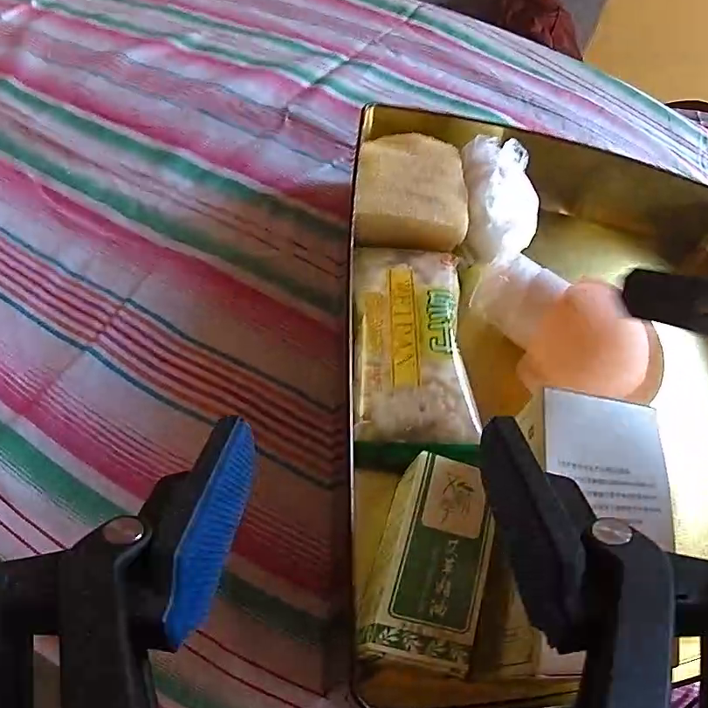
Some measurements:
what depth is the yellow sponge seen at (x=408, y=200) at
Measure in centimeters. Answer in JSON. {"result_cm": 24.7}
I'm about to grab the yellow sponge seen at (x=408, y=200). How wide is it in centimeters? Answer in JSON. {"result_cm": 5.4}
